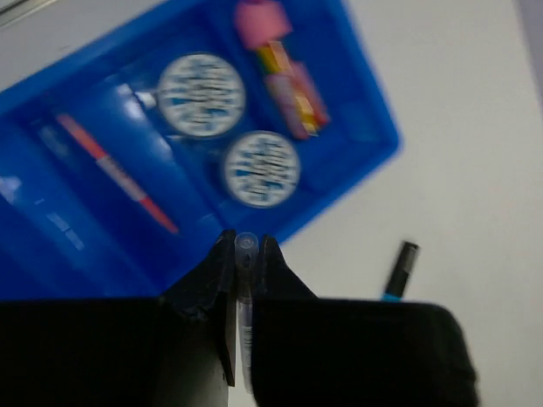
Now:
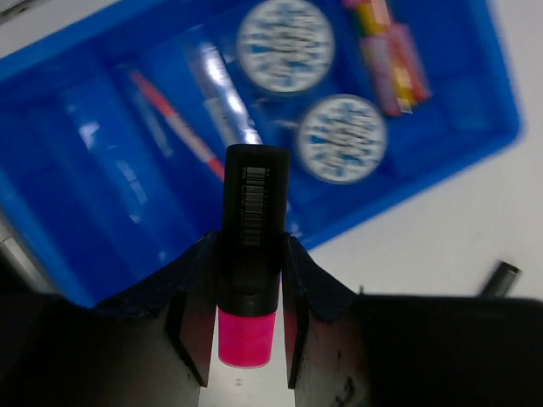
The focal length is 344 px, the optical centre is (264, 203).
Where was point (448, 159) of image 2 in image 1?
[350, 173]
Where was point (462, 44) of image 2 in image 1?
[347, 77]
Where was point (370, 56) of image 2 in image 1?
[276, 91]
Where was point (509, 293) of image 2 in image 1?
[412, 267]
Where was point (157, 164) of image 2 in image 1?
[90, 210]
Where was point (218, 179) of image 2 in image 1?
[152, 216]
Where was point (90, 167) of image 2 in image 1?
[17, 223]
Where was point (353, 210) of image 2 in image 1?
[280, 227]
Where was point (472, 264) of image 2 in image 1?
[382, 249]
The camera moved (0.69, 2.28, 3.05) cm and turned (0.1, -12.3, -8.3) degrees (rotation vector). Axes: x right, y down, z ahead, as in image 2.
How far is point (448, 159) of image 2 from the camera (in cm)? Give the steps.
In image 1: (350, 173)
Lens distortion: small
With the camera's turn undone = (350, 173) rotated by (-0.1, 12.3, 8.3) degrees = (438, 191)
Disparity in y = 191 - 159 = 32 px
Pixels from centre = 191 - 203 = -12 px
Depth = (focal length · move down - pixels from centre · move ahead) / disparity = (344 · 2.28 - (-12) · 3.05) / 32 = (784.32 - (-36.6)) / 32 = 820.92 / 32 = 25.7 cm
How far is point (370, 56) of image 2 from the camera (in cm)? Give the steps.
In image 1: (276, 91)
Lens distortion: small
With the camera's turn undone = (276, 91) rotated by (-0.1, 12.3, 8.3) degrees = (368, 96)
Disparity in y = 96 - 56 = 40 px
Pixels from centre = 96 - 203 = -107 px
Depth = (focal length · move down - pixels from centre · move ahead) / disparity = (344 · 2.28 - (-107) · 3.05) / 40 = (784.32 - (-326.35)) / 40 = 1110.67 / 40 = 27.8 cm
